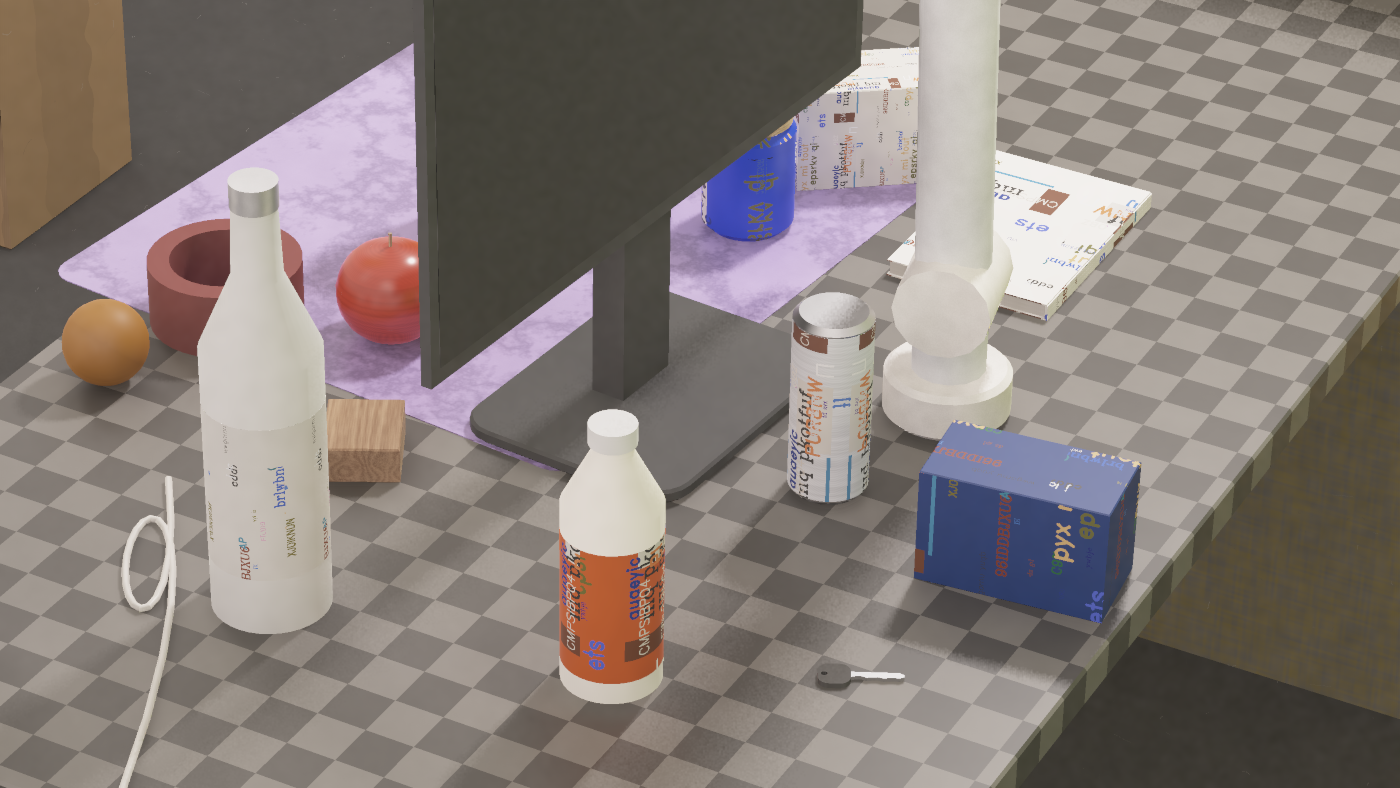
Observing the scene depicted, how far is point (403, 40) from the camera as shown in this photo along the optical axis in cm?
477.6

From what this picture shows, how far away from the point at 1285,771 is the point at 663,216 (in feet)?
3.59

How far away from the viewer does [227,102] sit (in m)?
4.65

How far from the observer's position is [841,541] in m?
2.74

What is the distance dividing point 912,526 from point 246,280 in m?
0.49

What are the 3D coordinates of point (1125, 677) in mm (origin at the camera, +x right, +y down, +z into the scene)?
(377, 251, 3784)

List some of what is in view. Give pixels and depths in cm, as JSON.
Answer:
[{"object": "key", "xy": [844, 676], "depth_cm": 260.8}, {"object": "can", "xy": [830, 398], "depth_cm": 272.3}]

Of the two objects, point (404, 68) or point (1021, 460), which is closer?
point (1021, 460)

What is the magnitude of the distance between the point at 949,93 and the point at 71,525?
24.63 inches

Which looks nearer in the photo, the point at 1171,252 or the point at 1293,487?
the point at 1171,252

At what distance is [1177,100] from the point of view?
324.3 cm

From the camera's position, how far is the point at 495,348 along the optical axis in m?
2.93

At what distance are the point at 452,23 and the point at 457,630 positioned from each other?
39.0 cm

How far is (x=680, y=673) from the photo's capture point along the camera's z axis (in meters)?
2.61

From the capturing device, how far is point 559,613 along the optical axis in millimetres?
2586

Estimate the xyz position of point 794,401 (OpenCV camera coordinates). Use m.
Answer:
(0.061, 0.005, 2.742)

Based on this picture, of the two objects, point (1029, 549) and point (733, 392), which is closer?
point (1029, 549)

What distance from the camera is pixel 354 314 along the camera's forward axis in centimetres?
289.6
